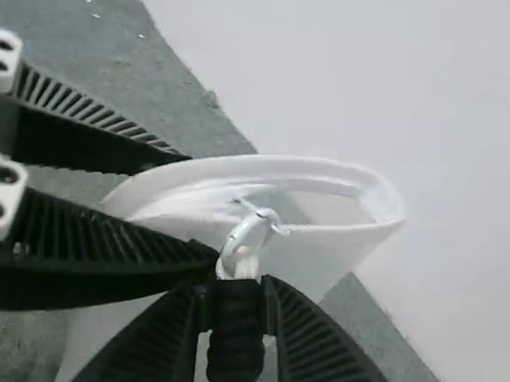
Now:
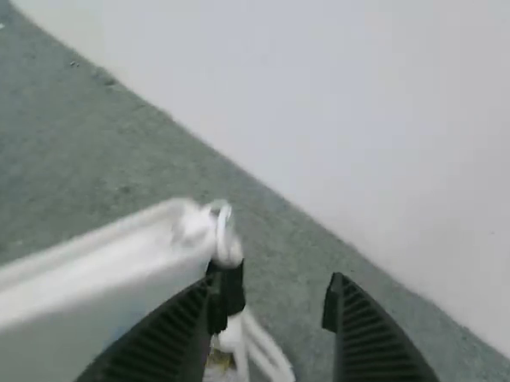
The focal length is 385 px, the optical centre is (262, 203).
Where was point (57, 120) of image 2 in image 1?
[168, 118]
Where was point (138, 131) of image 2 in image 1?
[227, 150]
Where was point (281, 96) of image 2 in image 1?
[365, 160]
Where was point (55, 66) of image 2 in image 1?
[175, 78]
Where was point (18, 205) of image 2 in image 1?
hidden
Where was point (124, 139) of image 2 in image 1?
[216, 153]
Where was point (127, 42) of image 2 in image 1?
[242, 79]
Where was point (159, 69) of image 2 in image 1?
[261, 108]
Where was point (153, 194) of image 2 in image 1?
hidden
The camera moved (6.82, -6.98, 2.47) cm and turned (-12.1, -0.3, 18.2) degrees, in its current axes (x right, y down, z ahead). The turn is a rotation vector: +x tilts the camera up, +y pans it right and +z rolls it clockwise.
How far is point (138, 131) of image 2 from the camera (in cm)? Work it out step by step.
Same point in image 1: (227, 150)
Lens distortion: small
Without the rotation = (227, 150) rotated by (12.1, 0.3, -18.2) degrees = (199, 79)
Parallax in x = 199 - 138 = 61 px
Pixels from centre = 199 - 262 = -63 px
Depth = (focal length * move right - pixels from centre * move ahead) / parallax = (385 * 6.82 - (-63) * 2.47) / 61 = (2625.7 - (-155.61)) / 61 = 2781.31 / 61 = 45.6 cm
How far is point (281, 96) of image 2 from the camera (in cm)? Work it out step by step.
Same point in image 1: (365, 160)
Lens distortion: small
Without the rotation = (365, 160) rotated by (12.1, 0.3, -18.2) degrees = (340, 43)
Parallax in x = 340 - 281 = 59 px
Pixels from centre = 340 - 262 = 78 px
Depth = (focal length * move right - pixels from centre * move ahead) / parallax = (385 * 6.82 - 78 * 2.47) / 59 = (2625.7 - 192.66) / 59 = 2433.04 / 59 = 41.2 cm
